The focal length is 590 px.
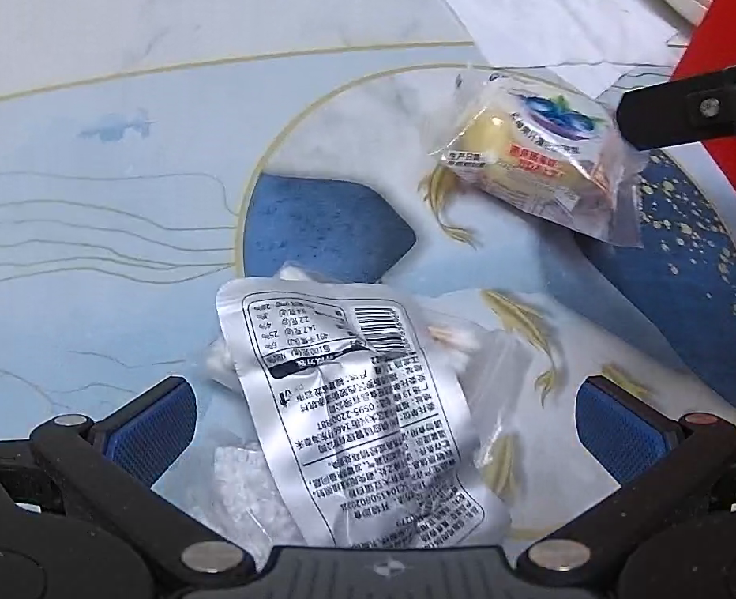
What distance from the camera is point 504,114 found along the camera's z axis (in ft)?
0.76

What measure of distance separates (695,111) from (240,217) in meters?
0.17

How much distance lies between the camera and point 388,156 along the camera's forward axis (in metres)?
0.27

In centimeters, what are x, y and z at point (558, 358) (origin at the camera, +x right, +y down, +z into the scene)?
(7.4, 2.4, 22.3)

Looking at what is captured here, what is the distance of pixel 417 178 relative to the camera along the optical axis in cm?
26.1

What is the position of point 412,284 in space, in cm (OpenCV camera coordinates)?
(1.7, -0.6, 23.1)

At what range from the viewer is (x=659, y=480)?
3.01 inches

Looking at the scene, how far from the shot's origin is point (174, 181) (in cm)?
24.1

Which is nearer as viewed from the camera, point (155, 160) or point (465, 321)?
point (465, 321)

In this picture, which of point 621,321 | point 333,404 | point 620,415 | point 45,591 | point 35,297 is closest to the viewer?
point 45,591

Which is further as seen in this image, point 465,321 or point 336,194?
point 336,194

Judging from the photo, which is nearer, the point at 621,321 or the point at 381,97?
the point at 621,321

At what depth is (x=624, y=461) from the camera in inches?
4.39

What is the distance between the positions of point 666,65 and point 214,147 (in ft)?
1.01

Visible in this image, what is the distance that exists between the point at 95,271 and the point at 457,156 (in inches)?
6.22

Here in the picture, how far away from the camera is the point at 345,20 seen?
1.047 ft

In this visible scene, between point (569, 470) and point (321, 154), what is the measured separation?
0.557 feet

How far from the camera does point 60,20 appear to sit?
29.1cm

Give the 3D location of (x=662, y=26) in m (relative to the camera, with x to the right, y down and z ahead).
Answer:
(0.229, -0.207, 0.382)

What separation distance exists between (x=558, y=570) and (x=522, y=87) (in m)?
0.23

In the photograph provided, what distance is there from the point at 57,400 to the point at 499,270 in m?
0.18

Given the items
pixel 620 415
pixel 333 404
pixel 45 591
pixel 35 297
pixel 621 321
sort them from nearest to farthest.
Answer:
pixel 45 591
pixel 620 415
pixel 333 404
pixel 35 297
pixel 621 321

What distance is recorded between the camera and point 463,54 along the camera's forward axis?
12.48 inches
